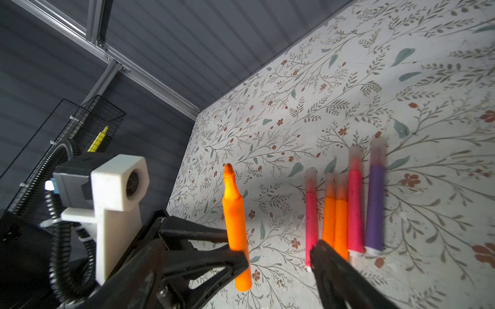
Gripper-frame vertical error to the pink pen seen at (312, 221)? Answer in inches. 4in down.
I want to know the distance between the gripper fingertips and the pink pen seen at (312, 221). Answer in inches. ~8in.
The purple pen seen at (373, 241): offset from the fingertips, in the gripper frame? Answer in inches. 6in right; 3in down; 3in forward.
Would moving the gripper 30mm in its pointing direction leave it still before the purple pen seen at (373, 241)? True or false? True.
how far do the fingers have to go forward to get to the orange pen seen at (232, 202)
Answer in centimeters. ~3cm.
